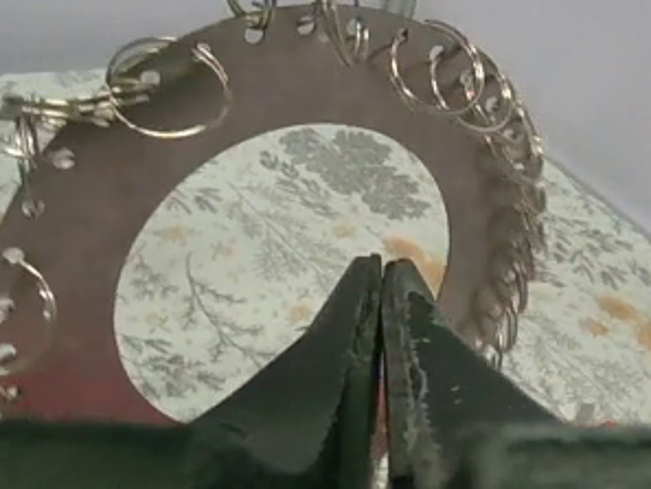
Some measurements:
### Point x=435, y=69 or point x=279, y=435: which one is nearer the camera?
point x=279, y=435

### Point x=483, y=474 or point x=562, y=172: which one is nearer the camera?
point x=483, y=474

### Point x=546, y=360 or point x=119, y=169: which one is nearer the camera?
point x=119, y=169

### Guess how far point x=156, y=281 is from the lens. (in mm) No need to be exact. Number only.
585

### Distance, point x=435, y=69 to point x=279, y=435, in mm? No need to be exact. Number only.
116

